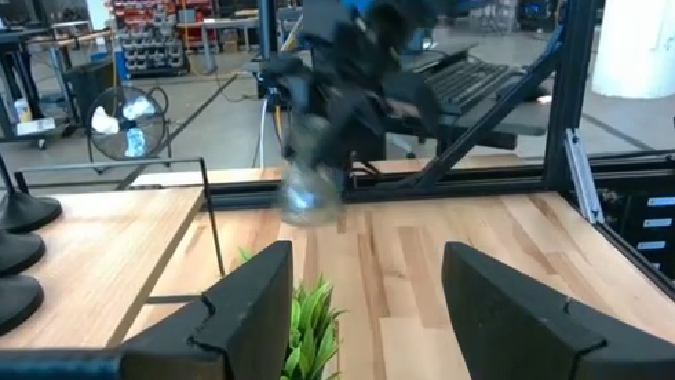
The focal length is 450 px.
distance to the point at [80, 135] minus distance to the point at [102, 131]	59 cm
sensor-to-point at [463, 81] distance	106 cm
camera proximity the point at [605, 320] vs the point at [51, 135]	The point at [605, 320]
relative depth the point at [10, 123] wrt the point at [631, 190]	277 cm
